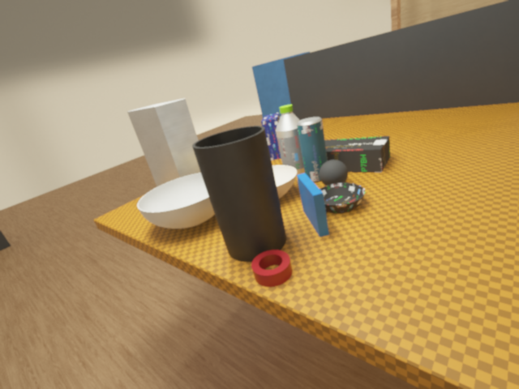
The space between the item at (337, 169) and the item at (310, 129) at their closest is 1.2 centimetres.
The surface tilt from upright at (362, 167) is 0°.
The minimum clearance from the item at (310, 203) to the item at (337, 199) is 0.7 centimetres.
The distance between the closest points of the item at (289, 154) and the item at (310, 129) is 2.6 centimetres.
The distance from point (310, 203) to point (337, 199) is 11.6 centimetres.
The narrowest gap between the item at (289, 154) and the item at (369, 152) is 1.4 centimetres.
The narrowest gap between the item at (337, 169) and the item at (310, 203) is 7.2 centimetres.
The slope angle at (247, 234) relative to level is 89°.
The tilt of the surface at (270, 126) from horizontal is 90°.
